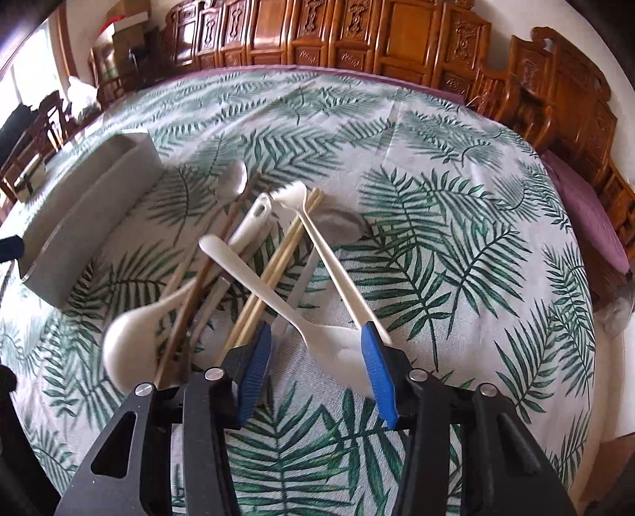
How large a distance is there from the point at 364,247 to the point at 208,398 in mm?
139

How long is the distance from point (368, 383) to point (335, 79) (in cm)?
54.2

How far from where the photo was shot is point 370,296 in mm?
151

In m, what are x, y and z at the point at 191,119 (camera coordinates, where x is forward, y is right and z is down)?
(0.309, -0.205, -0.244)

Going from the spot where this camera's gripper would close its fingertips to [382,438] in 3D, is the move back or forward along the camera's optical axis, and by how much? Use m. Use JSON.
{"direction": "back", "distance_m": 0.024}

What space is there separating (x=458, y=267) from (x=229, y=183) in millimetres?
202

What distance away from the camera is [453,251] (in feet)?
0.56

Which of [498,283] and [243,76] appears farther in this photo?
[243,76]

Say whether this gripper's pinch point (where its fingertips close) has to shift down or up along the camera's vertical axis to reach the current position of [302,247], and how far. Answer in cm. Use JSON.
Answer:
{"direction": "up", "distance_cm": 5.1}

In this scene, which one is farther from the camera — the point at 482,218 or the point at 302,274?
the point at 482,218

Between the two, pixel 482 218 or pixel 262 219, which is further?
pixel 482 218

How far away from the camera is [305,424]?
0.11m

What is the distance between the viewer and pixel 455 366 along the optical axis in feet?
0.41

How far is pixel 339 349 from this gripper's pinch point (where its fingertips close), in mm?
16

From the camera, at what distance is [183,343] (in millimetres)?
132

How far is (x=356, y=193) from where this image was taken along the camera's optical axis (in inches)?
7.89

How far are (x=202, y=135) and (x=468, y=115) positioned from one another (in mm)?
469

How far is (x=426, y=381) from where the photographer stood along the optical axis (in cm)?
7.2

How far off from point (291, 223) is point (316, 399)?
0.12 metres

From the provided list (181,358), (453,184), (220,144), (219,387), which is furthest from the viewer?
(220,144)

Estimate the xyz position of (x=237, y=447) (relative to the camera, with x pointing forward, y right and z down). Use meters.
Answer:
(0.102, -0.043, 0.098)

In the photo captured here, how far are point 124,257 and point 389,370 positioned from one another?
0.716ft

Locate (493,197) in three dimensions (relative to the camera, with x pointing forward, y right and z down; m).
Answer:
(0.209, 0.195, -0.078)

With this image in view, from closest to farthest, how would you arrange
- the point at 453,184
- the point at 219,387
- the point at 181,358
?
the point at 219,387
the point at 181,358
the point at 453,184

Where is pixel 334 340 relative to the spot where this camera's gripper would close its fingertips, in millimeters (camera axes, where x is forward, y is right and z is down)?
(7, 10, 5)

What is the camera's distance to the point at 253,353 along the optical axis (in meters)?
0.09

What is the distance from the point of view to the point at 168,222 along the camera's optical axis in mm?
186
